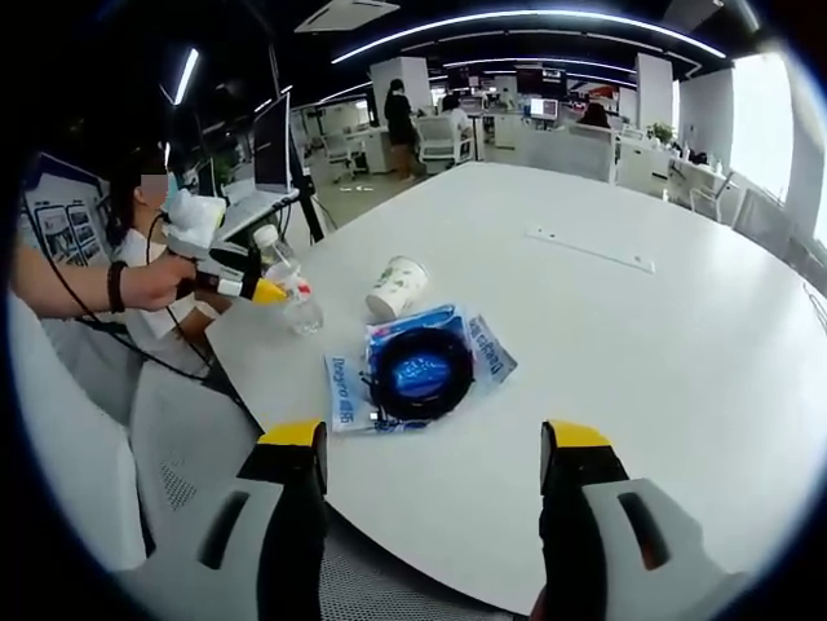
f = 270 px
Operator: Check whether the width of the paper cup located at (403, 278) is under 2.4 cm. Reply YES or NO.
Robot: NO
Operator: From the camera's point of view, is the paper cup located at (403, 278) or the bottle located at (279, 265) farther away? Answer in a sentence.
Robot: The more distant is the paper cup.
Operator: Tell me how long the paper cup located at (403, 278) is, end to end. In centimetres, please. Tell me briefly.
Robot: around 9.6 cm
Operator: Checking: how far is the paper cup located at (403, 278) from the white strip located at (540, 233) in centimetres? Tell me briefly.
Robot: approx 33.9 cm
